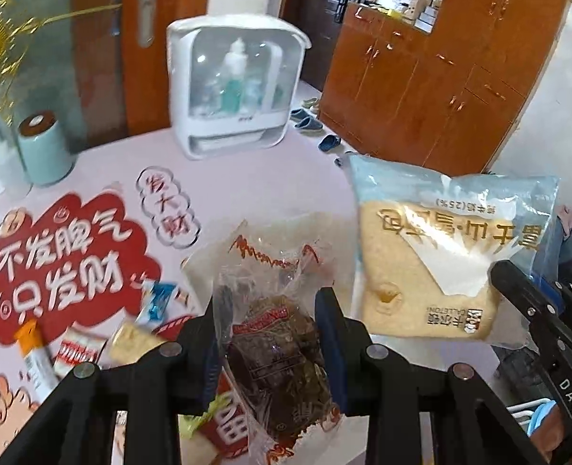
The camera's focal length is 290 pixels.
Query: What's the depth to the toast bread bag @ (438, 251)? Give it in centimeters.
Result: I'd say 16.0 cm.
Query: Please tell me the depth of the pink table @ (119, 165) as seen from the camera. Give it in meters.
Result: I'd say 0.546 m.
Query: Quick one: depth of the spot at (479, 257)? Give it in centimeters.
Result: Close to 14.9 cm.
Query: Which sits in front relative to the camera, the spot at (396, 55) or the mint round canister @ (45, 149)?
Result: The mint round canister @ (45, 149) sits closer.
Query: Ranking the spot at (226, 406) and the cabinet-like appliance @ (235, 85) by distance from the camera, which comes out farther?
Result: My answer is the cabinet-like appliance @ (235, 85).
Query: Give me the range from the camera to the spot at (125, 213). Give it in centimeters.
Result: Around 47.4 cm.
